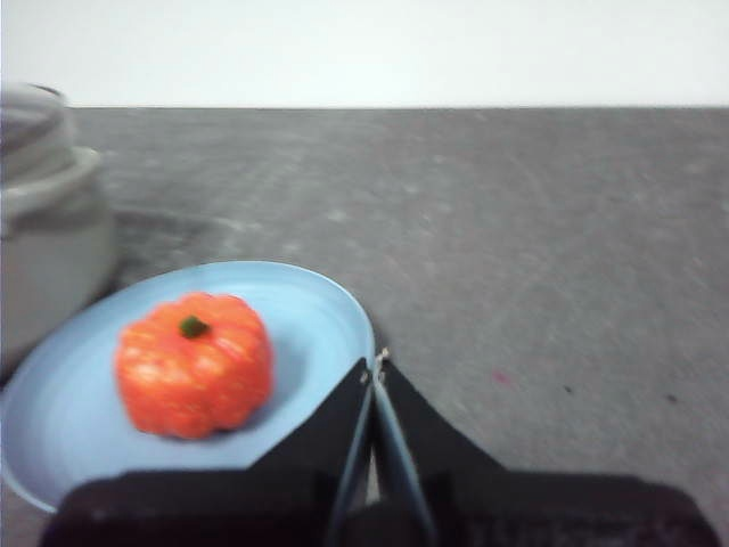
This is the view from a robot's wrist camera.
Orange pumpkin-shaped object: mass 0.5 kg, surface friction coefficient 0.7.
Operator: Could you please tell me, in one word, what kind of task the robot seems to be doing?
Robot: Manipulation
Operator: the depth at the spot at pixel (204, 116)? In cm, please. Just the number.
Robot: 78
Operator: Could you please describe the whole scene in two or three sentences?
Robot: A light blue plate holding an orange, pumpkin-shaped object with a green stem sits on the left of a speckled grey surface. A pale, rounded container is partly visible at the left edge, and the dark gripper reaches in from the bottom. The right side of the surface is mostly empty apart from a few small specks, and the background is white.
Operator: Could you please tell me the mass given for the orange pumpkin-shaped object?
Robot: The mass given for the orange pumpkin-shaped object is 0.5 kg.
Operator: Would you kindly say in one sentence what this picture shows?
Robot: A dark robot gripper is held over a grey surface, near a light blue plate with an orange pumpkin-like object on it.
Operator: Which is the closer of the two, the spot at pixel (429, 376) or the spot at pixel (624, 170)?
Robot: spot at pixel (429, 376)
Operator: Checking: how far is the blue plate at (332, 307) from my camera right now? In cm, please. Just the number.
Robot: 34
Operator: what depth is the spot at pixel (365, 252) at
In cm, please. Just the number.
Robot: 42
